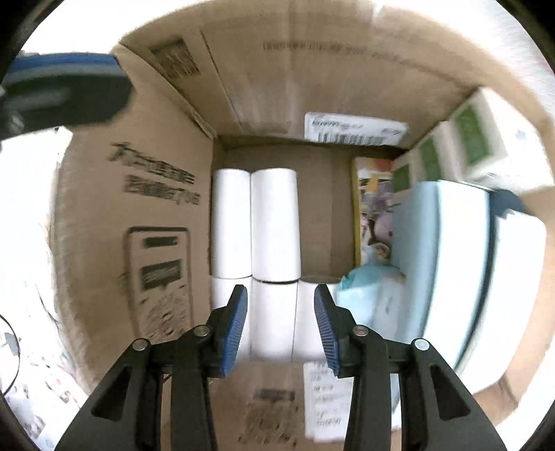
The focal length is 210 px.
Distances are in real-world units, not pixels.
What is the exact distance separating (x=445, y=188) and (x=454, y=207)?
1.3 centimetres

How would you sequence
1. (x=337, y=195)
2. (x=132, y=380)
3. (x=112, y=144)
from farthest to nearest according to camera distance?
1. (x=337, y=195)
2. (x=112, y=144)
3. (x=132, y=380)

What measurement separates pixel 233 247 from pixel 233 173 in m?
0.072

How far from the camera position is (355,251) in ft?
0.711

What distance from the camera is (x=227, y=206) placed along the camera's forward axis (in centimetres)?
19.9

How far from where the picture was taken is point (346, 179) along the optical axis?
0.708ft

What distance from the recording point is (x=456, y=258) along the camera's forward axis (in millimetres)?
93

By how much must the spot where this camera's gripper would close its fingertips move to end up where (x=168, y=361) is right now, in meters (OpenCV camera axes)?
(-0.040, 0.011, -0.069)

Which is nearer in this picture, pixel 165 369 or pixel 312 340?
pixel 165 369

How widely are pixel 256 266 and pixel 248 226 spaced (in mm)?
40

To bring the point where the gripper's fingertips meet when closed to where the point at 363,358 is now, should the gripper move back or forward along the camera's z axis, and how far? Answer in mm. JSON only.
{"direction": "back", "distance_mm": 71}

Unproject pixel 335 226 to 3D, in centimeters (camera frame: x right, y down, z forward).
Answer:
(6.4, -0.8, 22.0)

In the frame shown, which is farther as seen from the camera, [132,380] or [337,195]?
[337,195]

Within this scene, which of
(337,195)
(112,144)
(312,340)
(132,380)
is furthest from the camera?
(337,195)

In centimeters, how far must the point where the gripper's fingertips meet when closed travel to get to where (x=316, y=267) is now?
10.5

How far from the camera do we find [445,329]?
0.093 m

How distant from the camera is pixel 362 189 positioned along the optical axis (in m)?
0.204

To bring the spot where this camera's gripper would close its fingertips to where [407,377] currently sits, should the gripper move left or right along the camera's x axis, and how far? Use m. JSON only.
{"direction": "right", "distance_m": 0.048}

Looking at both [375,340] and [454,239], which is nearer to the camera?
[375,340]

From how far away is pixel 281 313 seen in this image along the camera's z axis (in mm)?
199

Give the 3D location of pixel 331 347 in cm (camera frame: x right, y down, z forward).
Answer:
(2.2, 4.5, 7.4)

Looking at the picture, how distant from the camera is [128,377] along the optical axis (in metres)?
0.048

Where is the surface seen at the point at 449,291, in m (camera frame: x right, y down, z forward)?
(0.107, 0.035, 0.093)

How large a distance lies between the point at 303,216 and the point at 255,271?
0.077m

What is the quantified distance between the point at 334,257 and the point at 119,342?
21.0cm

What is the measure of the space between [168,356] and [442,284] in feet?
0.475

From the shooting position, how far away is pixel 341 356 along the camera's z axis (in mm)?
63
